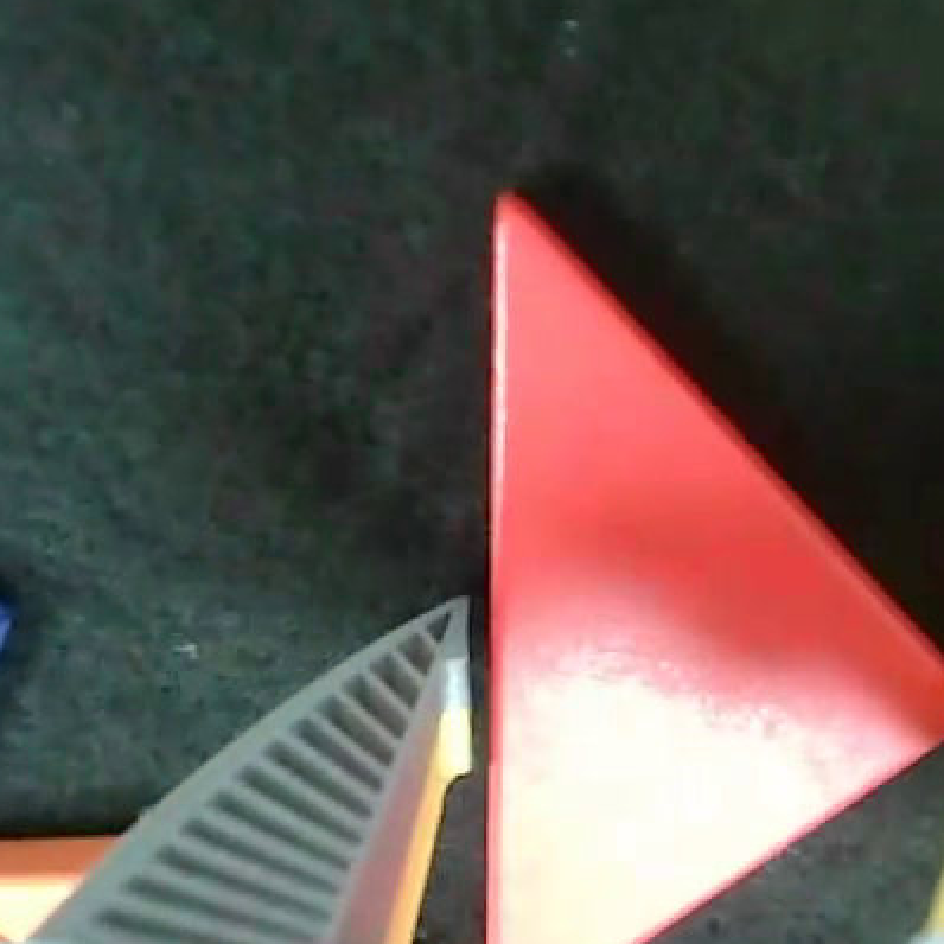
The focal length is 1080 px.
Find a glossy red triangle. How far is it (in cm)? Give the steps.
Location: (655, 648)
Edge pixels: (489, 613), (900, 613)
Size in the image = 900 - 489 = 411 px
Physical size ≈ 3.9 cm
Distance = focal length × physical size / size in the image = 1080 × 3.9 / 411 = 10.2 cm
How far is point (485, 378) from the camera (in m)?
0.100
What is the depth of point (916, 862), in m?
0.113
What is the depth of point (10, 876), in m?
0.125
